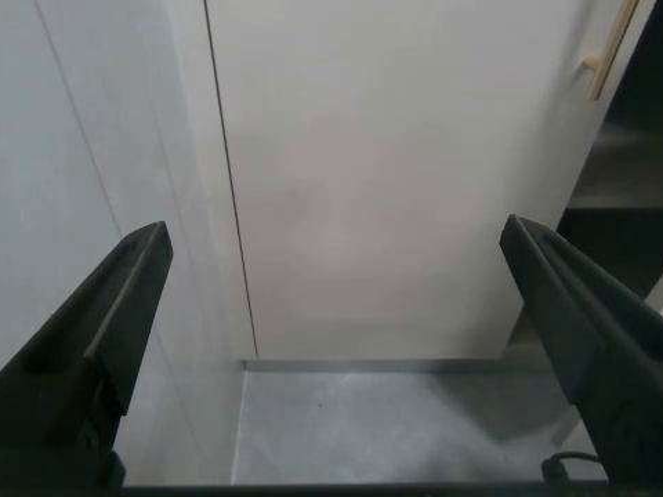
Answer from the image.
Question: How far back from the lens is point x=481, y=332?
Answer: Roughly 692 mm.

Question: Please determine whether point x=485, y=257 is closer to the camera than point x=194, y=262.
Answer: Nope

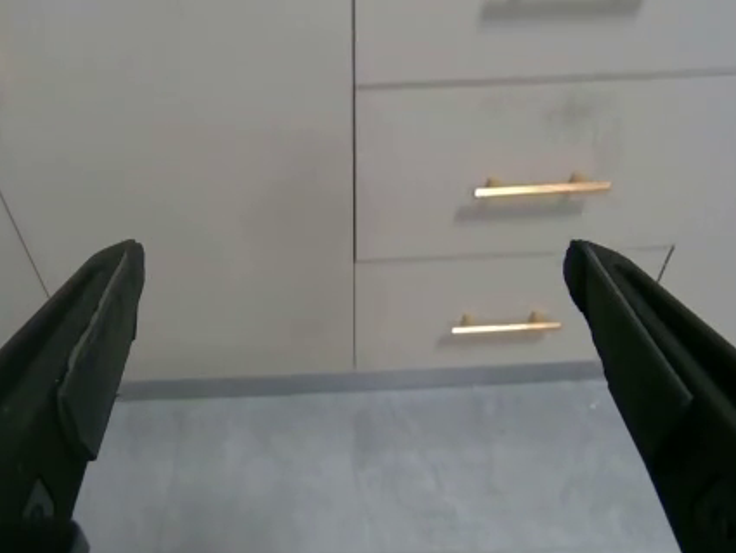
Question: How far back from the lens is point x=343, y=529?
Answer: Roughly 779 mm.

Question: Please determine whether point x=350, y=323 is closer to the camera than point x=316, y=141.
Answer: Nope

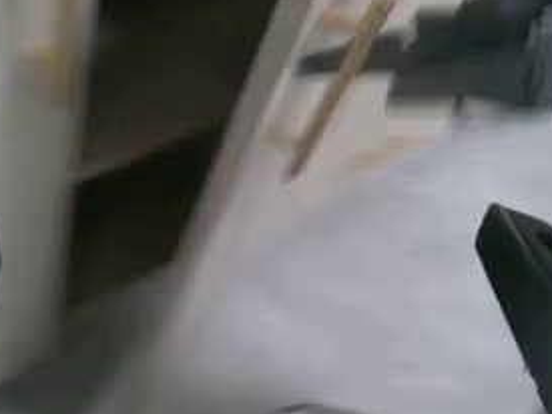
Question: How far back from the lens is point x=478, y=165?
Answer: Roughly 1451 mm.

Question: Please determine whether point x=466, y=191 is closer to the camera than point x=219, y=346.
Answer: Nope

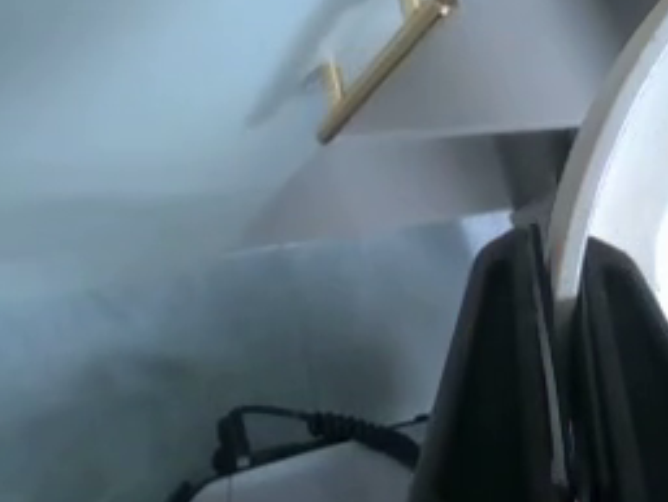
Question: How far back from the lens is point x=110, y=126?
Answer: Roughly 416 mm.

